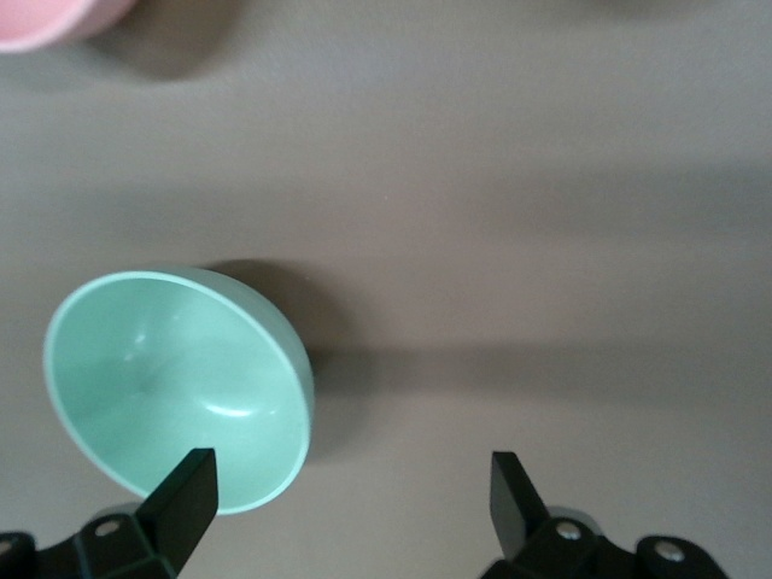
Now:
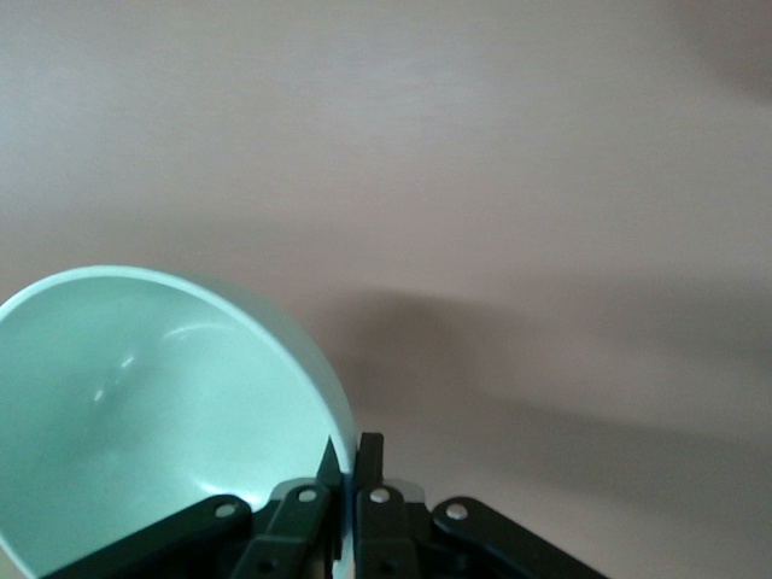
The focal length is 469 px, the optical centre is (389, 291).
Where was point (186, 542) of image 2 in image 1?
on the gripper
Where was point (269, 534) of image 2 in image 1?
on the gripper
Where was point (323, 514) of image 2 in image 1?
on the gripper
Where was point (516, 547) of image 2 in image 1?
on the gripper
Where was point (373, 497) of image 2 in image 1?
on the gripper
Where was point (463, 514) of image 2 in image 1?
on the gripper
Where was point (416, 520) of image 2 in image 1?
on the gripper
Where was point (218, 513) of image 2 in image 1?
on the gripper
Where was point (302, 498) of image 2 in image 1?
on the gripper
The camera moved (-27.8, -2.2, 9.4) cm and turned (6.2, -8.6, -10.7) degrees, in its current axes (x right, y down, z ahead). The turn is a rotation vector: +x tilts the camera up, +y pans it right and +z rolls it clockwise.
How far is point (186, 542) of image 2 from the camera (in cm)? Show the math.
In image 1: it moves with the camera, so can't triangulate
Estimated depth ≈ 9.9 cm
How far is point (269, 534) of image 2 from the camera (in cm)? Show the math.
In image 1: it moves with the camera, so can't triangulate
Estimated depth ≈ 9.8 cm
